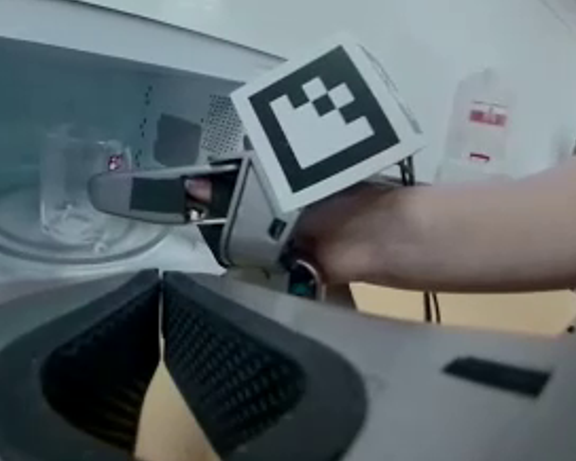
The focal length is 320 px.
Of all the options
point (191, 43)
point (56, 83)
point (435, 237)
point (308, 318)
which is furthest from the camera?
point (56, 83)

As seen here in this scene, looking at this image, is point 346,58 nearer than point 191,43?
Yes

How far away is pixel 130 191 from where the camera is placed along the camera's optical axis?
0.555ft

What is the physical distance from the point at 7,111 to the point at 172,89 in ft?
0.784

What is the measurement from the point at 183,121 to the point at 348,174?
11.84 inches

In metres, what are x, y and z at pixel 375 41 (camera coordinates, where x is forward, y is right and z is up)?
(1.335, 0.450, 0.799)

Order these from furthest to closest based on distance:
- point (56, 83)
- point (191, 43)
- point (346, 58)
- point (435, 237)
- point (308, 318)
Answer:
point (56, 83)
point (191, 43)
point (435, 237)
point (346, 58)
point (308, 318)

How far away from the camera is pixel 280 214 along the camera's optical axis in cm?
15.1

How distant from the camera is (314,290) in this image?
7.41 inches

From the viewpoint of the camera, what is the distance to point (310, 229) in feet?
0.603

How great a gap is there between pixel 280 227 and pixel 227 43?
179mm

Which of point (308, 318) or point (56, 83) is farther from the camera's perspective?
point (56, 83)

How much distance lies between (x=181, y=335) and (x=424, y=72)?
6.010 ft

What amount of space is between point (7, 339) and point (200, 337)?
0.053 meters

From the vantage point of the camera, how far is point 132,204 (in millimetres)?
172

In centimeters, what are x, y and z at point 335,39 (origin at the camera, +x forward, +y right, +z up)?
(13.6, 2.7, 8.4)

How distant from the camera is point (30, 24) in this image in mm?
117

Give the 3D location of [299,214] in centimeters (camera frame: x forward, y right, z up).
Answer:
(15.1, 0.5, 0.7)

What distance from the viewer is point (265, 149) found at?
5.72 inches

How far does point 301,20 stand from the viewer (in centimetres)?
110.5

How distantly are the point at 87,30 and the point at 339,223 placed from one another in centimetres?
19.3

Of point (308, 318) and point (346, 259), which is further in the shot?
point (346, 259)

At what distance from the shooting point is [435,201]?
170 mm
